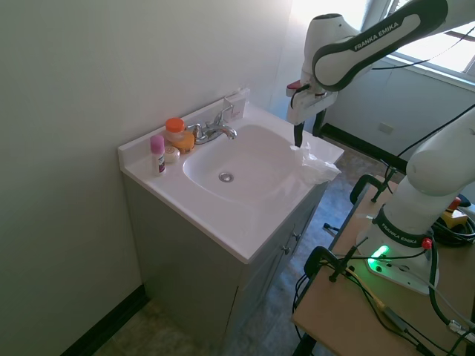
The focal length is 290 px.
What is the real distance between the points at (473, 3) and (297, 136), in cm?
47.3
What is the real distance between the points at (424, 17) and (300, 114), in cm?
34.0
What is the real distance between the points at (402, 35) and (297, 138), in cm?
39.3
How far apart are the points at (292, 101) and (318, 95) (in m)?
0.087
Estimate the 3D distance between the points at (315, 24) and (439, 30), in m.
0.266
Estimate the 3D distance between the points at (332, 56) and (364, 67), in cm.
7.0
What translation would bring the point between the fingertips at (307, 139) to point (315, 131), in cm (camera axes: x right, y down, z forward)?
2.7, -2.6, 1.5
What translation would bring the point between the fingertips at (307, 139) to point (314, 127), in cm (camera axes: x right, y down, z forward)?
2.3, -3.9, 0.9
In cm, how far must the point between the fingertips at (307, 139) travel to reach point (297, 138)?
5.8
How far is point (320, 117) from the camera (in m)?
0.894
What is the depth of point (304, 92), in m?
0.779
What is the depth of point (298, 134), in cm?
86.4
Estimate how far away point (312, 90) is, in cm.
77.6
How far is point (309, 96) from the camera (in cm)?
78.1
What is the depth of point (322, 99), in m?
0.835
